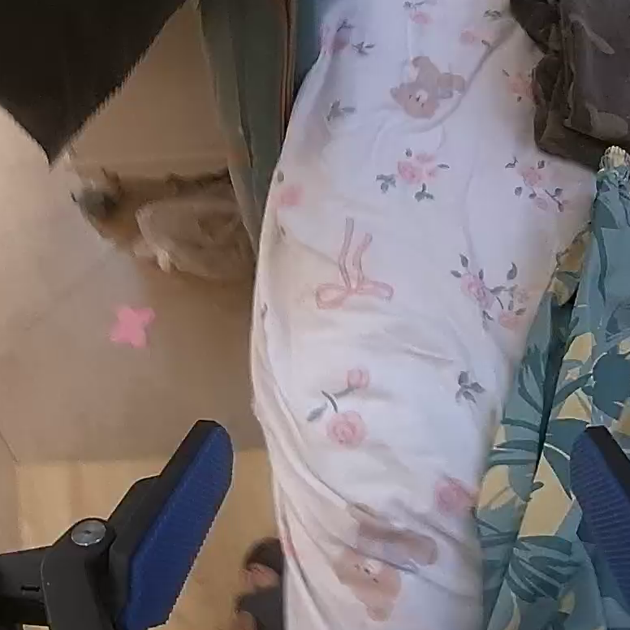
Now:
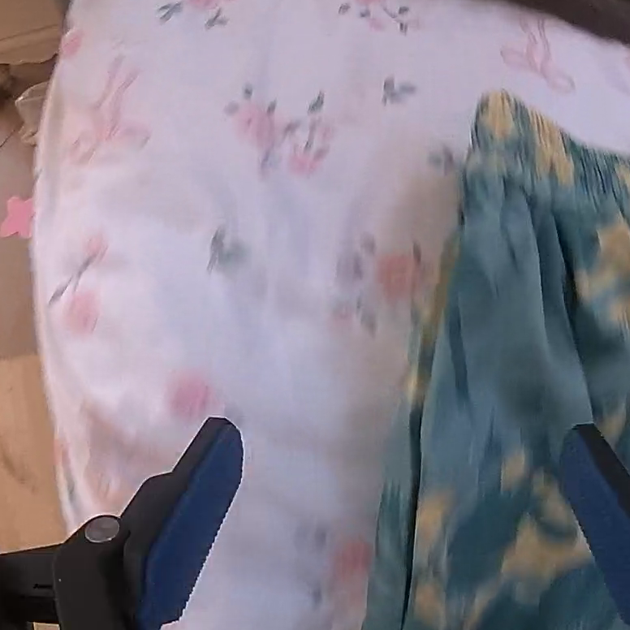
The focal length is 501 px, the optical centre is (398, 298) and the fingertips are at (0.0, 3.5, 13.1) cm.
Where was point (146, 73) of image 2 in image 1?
[379, 236]
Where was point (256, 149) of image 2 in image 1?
[478, 308]
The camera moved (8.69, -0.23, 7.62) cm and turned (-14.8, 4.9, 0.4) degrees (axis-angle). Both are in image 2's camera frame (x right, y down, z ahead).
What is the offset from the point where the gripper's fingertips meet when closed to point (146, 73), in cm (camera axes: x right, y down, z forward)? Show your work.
In image 1: (379, 236)
Lens distortion: too large to triangulate
Depth by eye ~ 20.8 cm
Right of the camera ~ -12.5 cm
Down from the camera ~ -11.2 cm
Offset = (right, down, depth) - fingertips = (-12.5, -11.2, 20.8) - (0.0, 3.5, 13.1) = (-12.5, -14.7, 7.7) cm
Between the fingers? no
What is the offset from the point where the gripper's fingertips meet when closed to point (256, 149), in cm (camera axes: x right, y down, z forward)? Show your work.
In image 1: (478, 308)
Lens distortion: small
With the camera's turn undone = (478, 308) rotated by (14.8, -4.9, -0.4) degrees = (436, 176)
Shift in x = 436 - 256 = 180 px
Pixels from centre = 436 - 398 = 38 px
Depth = (focal length * move right - pixels from centre * move ahead) / shift = (501 * 8.69 - 38 * 7.62) / 180 = (4353.69 - 289.56) / 180 = 4064.13 / 180 = 22.6 cm
Right of the camera ~ -6.8 cm
Down from the camera ~ -7.2 cm
Offset = (right, down, depth) - fingertips = (-6.8, -7.2, 22.6) - (0.0, 3.5, 13.1) = (-6.8, -10.7, 9.5) cm
Between the fingers? no
